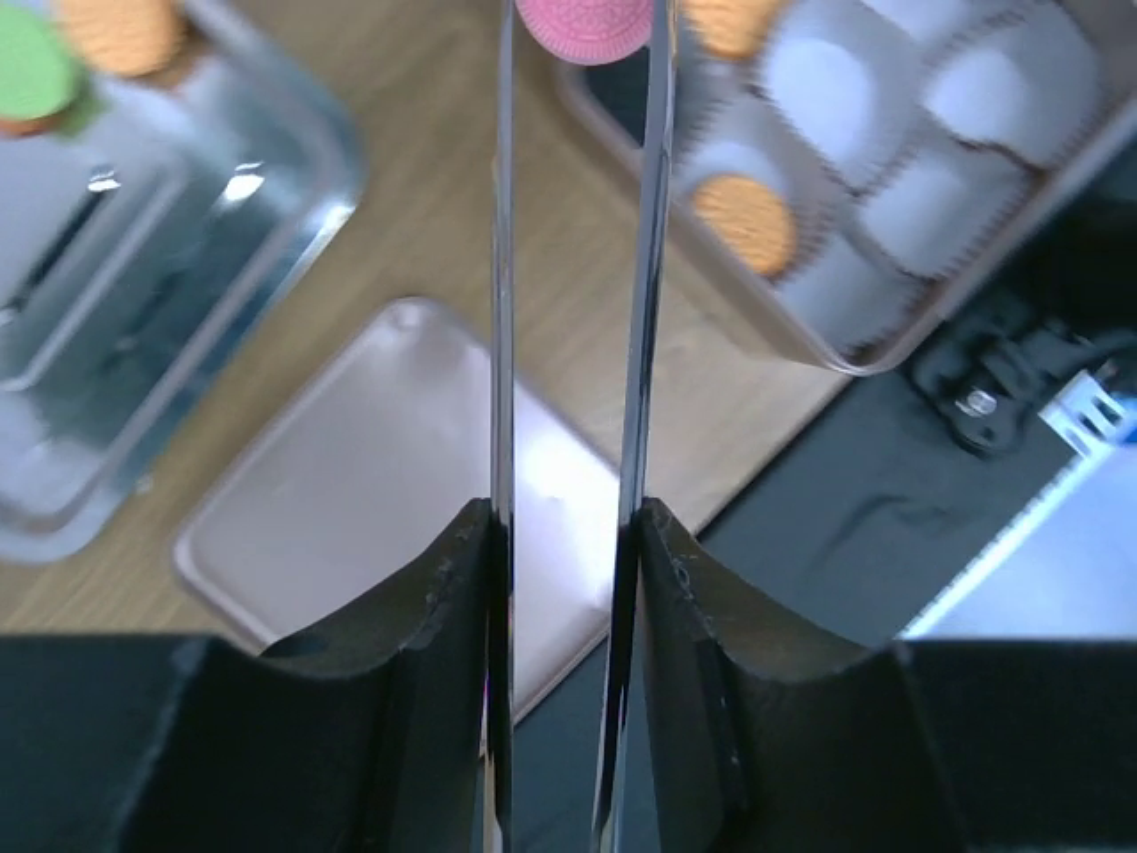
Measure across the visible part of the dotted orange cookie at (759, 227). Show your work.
Real size ≈ 5.0 cm
Edges: (711, 179), (790, 258)
Size in pixels = sqrt((790 - 711)^2 + (258 - 179)^2) = 112 px
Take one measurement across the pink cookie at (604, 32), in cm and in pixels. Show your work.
Real size ≈ 3.2 cm
Edges: (532, 32), (649, 32)
Size in pixels = 649 - 532 = 117 px
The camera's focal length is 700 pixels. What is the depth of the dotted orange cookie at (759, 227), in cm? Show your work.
Distance = focal length * real size / size in pixels = 700 * 5.0 / 112 = 31.2 cm
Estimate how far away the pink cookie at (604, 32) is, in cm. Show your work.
Distance = focal length * real size / size in pixels = 700 * 3.2 / 117 = 19.1 cm
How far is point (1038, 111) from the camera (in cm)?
31.9
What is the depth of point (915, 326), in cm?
29.8
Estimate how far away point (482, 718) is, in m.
0.121
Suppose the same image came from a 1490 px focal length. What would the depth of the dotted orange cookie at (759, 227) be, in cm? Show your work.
Distance = focal length * real size / size in pixels = 1490 * 5.0 / 112 = 66.5 cm
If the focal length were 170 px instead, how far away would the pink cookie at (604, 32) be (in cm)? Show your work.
Distance = focal length * real size / size in pixels = 170 * 3.2 / 117 = 4.6 cm
